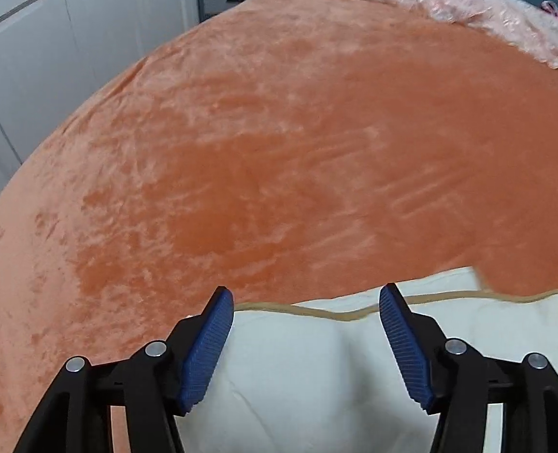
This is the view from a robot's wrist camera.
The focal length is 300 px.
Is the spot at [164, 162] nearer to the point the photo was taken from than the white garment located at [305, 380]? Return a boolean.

false

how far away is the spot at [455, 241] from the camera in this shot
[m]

0.228 meters

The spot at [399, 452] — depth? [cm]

11.5 centimeters

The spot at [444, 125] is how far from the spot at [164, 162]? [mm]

344 millimeters

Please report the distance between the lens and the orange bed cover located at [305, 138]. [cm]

30.5 centimeters

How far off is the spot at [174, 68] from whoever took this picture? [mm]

414 millimeters

